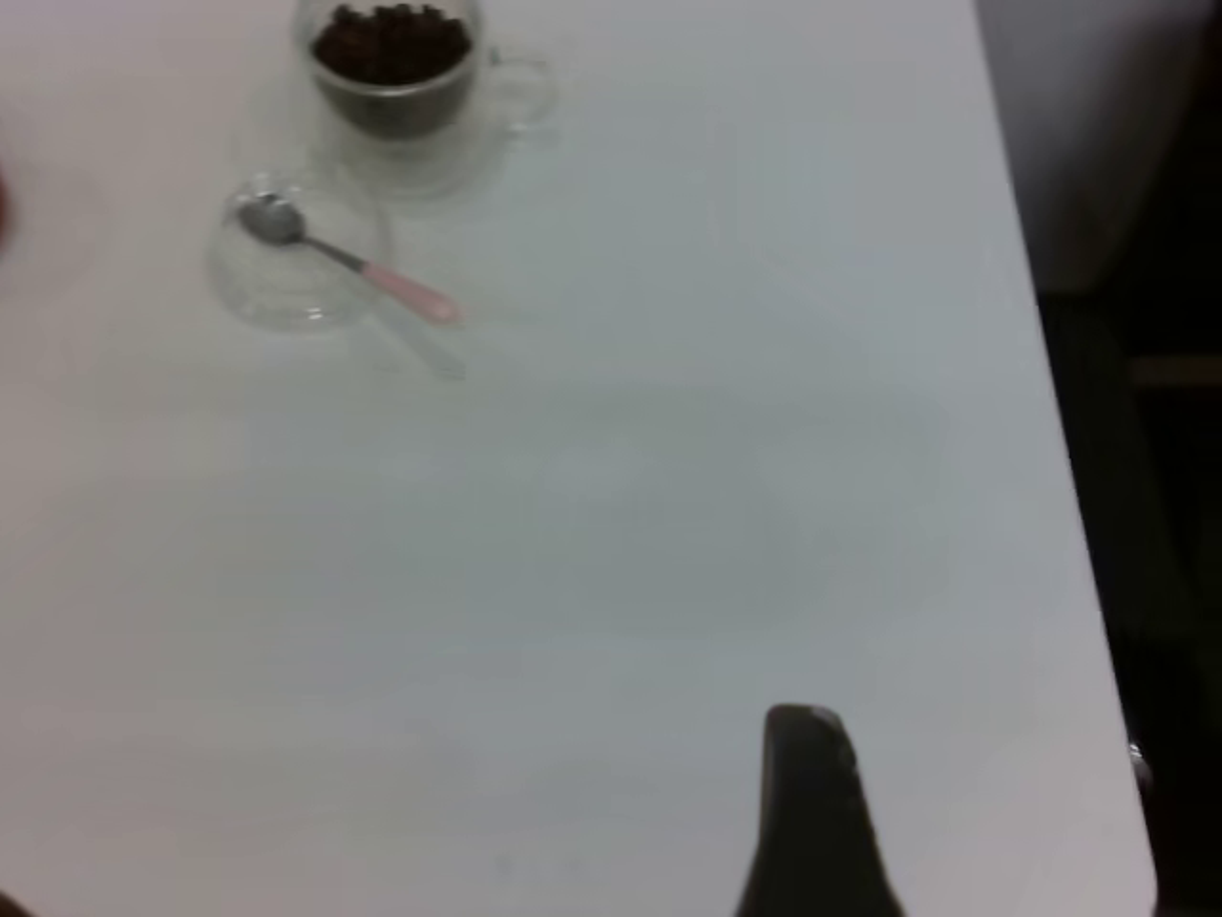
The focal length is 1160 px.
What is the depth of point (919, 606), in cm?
49.1
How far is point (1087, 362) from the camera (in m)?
0.761
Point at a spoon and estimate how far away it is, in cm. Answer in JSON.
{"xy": [270, 214], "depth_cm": 55.9}
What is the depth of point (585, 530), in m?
0.498
